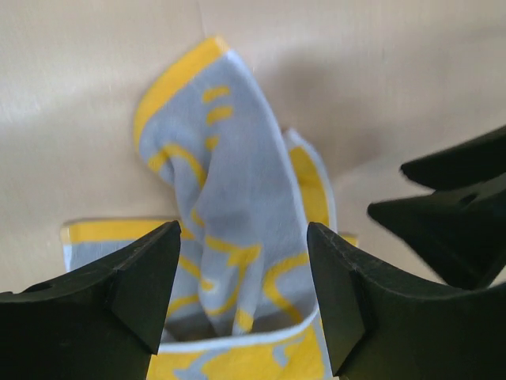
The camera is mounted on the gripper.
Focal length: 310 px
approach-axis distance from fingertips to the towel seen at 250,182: 5 centimetres
